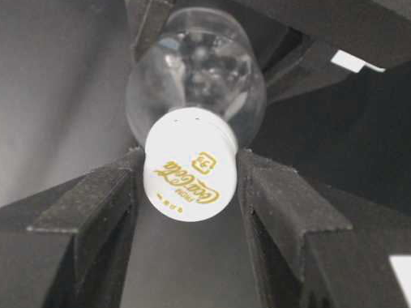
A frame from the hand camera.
In this photo, of the white bottle cap at (x=191, y=165) and the surface at (x=204, y=267), the one closer to the camera is the white bottle cap at (x=191, y=165).
In this photo, of the surface at (x=124, y=11) and the surface at (x=15, y=302), the one closer to the camera is the surface at (x=15, y=302).
In this photo, of the surface at (x=163, y=246) and the surface at (x=309, y=82), the one closer to the camera is the surface at (x=309, y=82).
In this photo, of the surface at (x=35, y=35) and the surface at (x=241, y=129), the one closer to the camera is the surface at (x=241, y=129).
